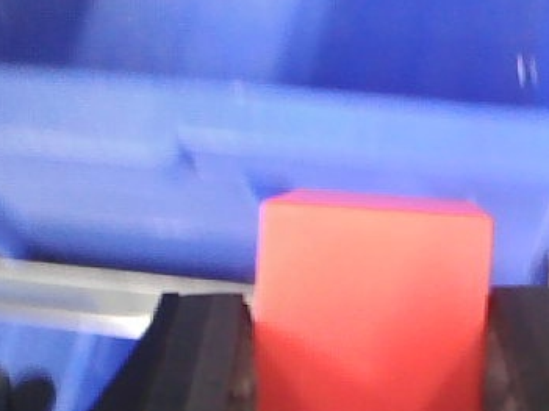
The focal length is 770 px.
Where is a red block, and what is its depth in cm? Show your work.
Pixel: (369, 318)
Edge pixels: (253, 313), (485, 328)
Span in the image = √((485 - 253)² + (328 - 313)²) = 232 px
Actual span ≈ 3.3 cm
Depth = focal length · actual span / span in the image = 770 · 3.3 / 232 = 11.0 cm
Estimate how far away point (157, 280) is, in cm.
32.3
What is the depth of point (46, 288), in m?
0.341
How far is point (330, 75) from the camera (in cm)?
40.0
